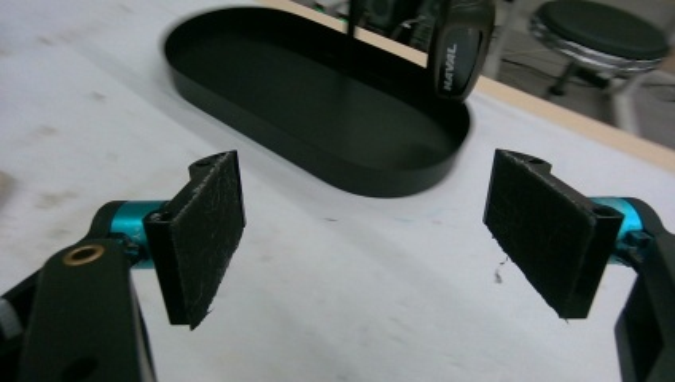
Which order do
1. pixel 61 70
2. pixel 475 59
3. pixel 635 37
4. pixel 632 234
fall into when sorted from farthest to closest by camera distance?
pixel 635 37 → pixel 61 70 → pixel 475 59 → pixel 632 234

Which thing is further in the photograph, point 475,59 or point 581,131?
point 581,131

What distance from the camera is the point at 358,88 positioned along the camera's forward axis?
34.5 cm

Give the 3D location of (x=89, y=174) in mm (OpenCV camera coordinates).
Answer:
(-175, -12, 244)

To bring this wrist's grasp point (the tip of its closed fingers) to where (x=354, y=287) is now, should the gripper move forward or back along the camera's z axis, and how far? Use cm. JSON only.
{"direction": "forward", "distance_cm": 9.4}

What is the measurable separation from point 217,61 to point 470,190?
0.274m

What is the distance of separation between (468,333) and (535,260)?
133 millimetres

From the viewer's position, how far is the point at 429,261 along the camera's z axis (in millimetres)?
223

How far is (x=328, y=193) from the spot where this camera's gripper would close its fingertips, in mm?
141

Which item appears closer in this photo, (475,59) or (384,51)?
(475,59)

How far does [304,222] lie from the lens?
0.235m

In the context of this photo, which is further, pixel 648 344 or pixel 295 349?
pixel 295 349

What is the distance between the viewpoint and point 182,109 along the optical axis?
30.0 cm

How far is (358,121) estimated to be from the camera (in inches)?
12.20

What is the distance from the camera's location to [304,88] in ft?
1.104

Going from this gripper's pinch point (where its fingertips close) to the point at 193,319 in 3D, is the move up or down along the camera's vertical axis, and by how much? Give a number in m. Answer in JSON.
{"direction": "down", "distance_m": 0.021}

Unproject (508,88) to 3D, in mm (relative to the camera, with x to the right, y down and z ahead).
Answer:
(198, -118, 397)

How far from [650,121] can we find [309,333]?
6.547ft

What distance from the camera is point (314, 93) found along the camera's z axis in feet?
1.092

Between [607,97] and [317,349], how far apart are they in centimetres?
200.0

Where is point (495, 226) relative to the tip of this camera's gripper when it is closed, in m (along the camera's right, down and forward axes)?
(0.036, 0.004, -0.015)

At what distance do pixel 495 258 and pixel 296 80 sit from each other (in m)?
0.242

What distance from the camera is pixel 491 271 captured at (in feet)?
0.731

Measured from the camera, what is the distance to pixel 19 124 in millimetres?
268

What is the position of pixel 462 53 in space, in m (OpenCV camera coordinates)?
(0.089, -0.098, 0.246)

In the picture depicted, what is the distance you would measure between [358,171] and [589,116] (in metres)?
1.688

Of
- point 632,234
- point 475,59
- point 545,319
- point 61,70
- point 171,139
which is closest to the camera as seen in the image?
point 632,234
